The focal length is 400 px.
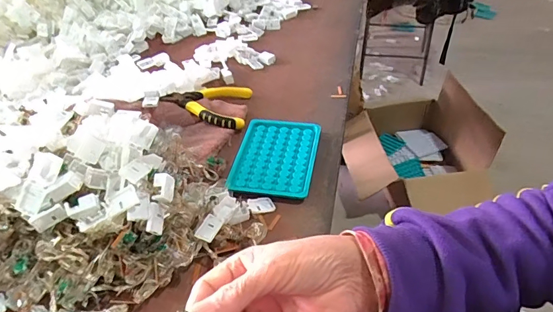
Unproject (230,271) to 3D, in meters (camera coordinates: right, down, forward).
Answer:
(-0.033, 0.083, 0.285)

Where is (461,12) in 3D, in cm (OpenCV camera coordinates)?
(81.8, -63.2, 176.8)

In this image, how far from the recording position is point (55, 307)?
349 millimetres

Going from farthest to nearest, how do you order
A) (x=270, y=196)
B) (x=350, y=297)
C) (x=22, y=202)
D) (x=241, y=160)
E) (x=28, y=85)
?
(x=28, y=85), (x=241, y=160), (x=270, y=196), (x=22, y=202), (x=350, y=297)

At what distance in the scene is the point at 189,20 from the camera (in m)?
0.803

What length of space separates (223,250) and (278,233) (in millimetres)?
61

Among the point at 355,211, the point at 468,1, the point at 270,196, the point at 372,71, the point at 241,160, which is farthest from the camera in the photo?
the point at 372,71

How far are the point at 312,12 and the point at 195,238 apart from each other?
59.2 cm

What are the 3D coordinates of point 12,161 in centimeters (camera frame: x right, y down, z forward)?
(-24.4, 0.5, 37.4)

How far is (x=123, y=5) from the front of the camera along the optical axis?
0.825 meters

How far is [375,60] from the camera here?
1970mm

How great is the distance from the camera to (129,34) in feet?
2.473

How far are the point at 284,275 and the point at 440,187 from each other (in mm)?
1099

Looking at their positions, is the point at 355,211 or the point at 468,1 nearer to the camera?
the point at 355,211

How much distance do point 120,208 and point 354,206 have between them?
3.790 ft

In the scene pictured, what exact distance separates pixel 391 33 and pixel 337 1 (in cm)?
148.2

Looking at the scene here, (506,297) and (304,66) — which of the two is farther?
(304,66)

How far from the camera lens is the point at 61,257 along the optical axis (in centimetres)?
35.2

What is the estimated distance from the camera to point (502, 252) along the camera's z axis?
11.52 inches

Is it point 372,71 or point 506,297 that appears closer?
point 506,297

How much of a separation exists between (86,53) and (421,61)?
1.620 m

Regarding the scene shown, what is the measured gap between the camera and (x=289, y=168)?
0.480 metres

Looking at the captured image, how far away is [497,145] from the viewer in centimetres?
123.6
